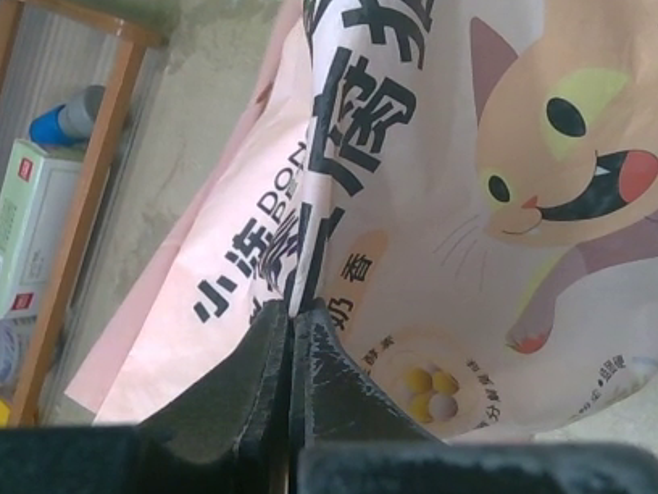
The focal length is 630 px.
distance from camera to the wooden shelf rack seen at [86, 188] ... 39.1 centimeters
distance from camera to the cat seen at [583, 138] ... 15.6 centimeters
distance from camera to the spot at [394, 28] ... 12.5 centimeters
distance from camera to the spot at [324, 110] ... 12.5 centimeters
